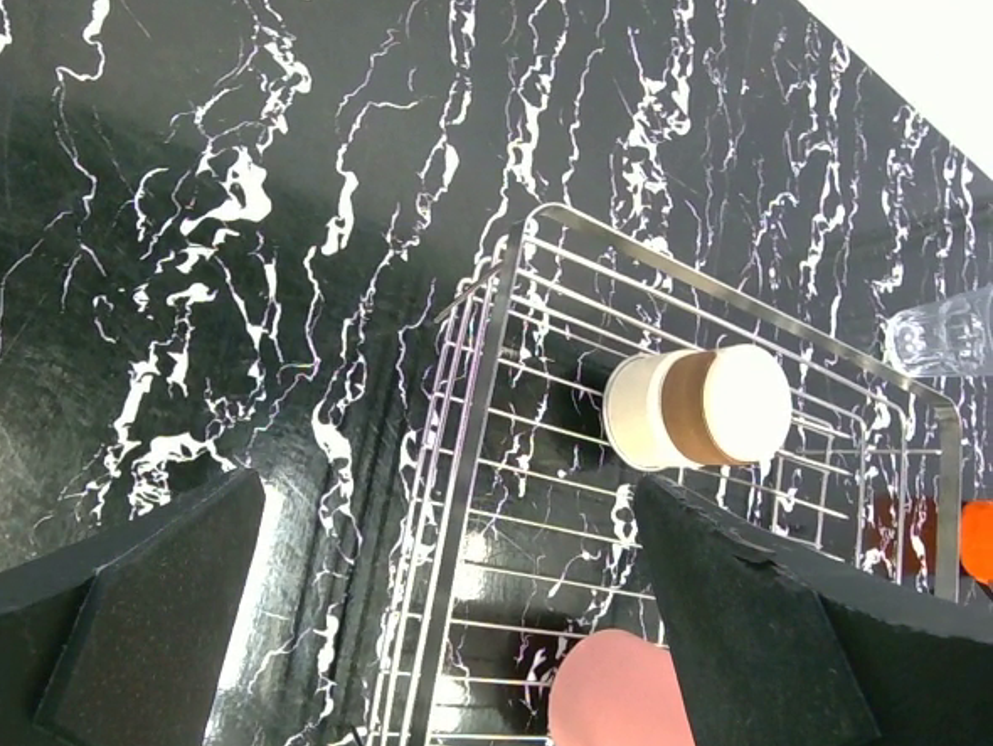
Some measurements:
To be level with the dish rack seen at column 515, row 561, the gripper must still advance 11 cm.
The pale pink tumbler lies roughly 25 cm from the fingertips.
Measured left/right from the fingertips, the dish rack sits 4 cm right.
